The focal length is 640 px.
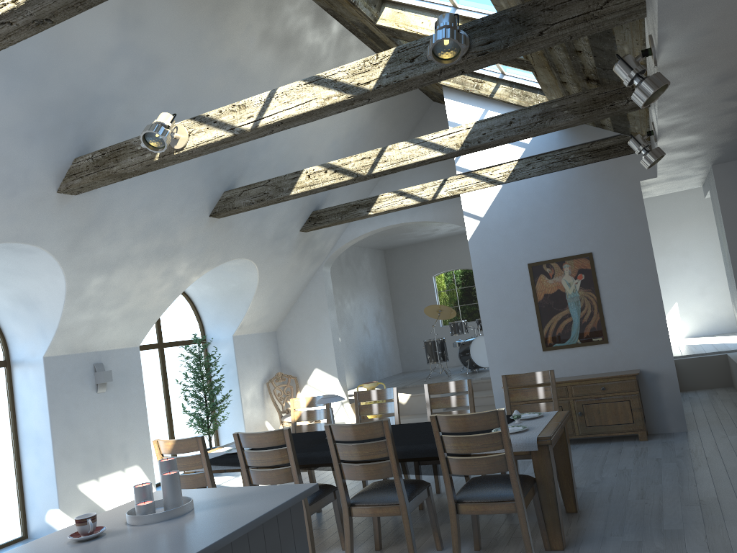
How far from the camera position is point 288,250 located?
9.04 m

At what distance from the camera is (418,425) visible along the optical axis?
526 cm

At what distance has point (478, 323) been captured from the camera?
1237 centimetres

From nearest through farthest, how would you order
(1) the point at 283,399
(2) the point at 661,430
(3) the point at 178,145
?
(3) the point at 178,145, (2) the point at 661,430, (1) the point at 283,399

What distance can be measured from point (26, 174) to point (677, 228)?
11.8 m

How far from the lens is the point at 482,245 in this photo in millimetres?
7820

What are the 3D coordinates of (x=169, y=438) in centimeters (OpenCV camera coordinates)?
(-270, 219, 866)

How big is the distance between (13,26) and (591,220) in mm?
6131

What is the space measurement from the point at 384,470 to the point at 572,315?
406 cm

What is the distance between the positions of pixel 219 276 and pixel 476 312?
284 inches

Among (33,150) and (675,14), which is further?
(33,150)

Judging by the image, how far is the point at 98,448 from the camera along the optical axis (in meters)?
6.95

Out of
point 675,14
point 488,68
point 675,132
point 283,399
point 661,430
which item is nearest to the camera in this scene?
point 675,14

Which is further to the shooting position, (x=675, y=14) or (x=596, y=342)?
(x=596, y=342)

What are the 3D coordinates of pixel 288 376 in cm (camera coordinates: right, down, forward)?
(-127, 161, 1023)

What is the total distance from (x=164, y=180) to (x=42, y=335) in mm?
2072

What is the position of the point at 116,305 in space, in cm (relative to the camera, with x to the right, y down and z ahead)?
(-272, 31, 690)

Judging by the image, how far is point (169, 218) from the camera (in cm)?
662

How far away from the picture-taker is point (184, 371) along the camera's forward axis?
8971 mm

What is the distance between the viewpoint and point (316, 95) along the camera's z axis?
430cm

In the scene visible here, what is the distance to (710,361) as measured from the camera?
9.35m

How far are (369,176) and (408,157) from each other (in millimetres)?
470

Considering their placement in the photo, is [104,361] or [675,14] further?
[104,361]
